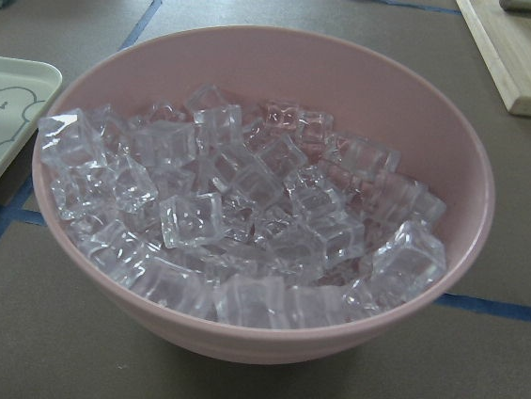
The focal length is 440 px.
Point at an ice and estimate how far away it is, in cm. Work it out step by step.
Pixel: (191, 218)
Edge pixels: (162, 223), (221, 216)
Span in the image = √((221 - 162)² + (223 - 216)²) = 59 px
Real span ≈ 2.9 cm
Distance = focal length · real span / span in the image = 440 · 2.9 / 59 = 21.6 cm
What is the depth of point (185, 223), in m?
0.202
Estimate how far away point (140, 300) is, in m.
0.143
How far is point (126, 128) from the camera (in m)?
0.232
